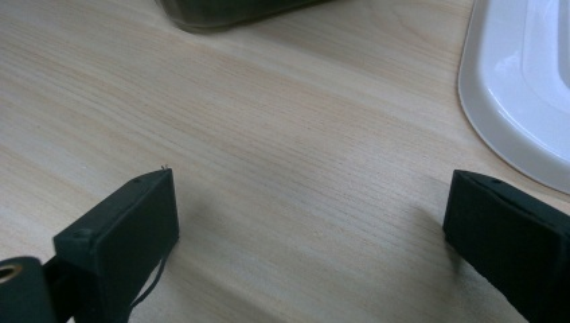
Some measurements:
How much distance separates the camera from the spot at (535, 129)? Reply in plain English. Along the camera's viewing axis, the spot at (535, 129) is 10.1 cm out.
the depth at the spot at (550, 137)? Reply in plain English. The spot at (550, 137) lies at roughly 10.0 cm from the camera.
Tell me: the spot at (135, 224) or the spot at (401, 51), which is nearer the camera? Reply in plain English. Measured from the camera, the closer of the spot at (135, 224) and the spot at (401, 51) is the spot at (135, 224).
